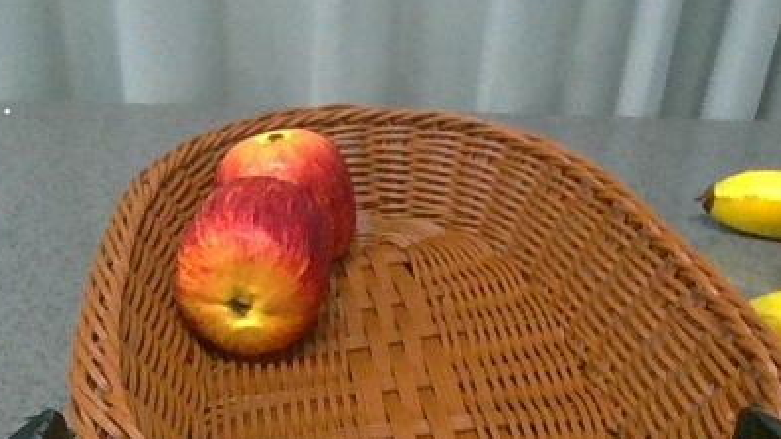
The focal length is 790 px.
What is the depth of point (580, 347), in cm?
34.8
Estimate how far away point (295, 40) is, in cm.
66.7
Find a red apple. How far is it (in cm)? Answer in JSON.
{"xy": [293, 155], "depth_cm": 37.2}
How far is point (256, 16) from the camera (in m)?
0.671
